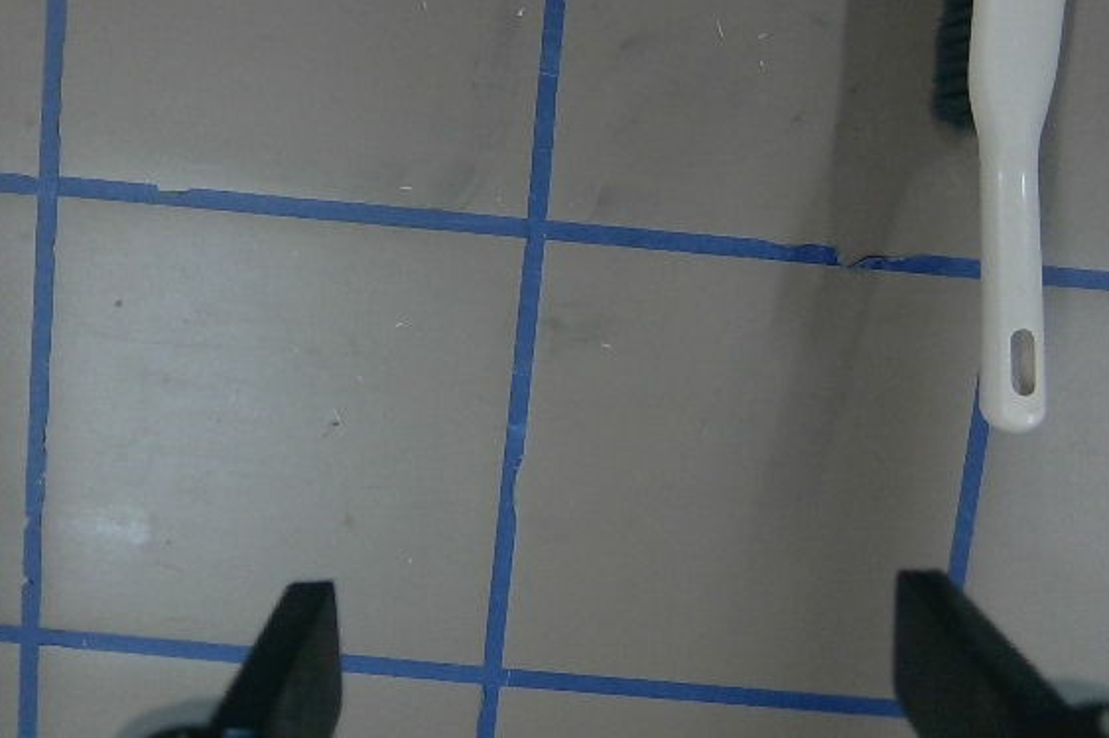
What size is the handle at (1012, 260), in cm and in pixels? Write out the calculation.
True size ≈ 12.2 cm
Edges: (1012, 146), (1012, 430)
Size in the image = 430 − 146 = 284 px
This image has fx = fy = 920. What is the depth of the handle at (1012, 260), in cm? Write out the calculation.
Distance from the camera = focal length × true size ÷ size in the image = 920 × 12.2 ÷ 284 = 39.5 cm
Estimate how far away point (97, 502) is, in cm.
47.3
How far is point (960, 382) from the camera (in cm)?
46.9
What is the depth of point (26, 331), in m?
0.462
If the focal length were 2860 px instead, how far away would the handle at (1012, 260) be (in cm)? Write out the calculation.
Distance from the camera = focal length × true size ÷ size in the image = 2860 × 12.2 ÷ 284 = 122.9 cm
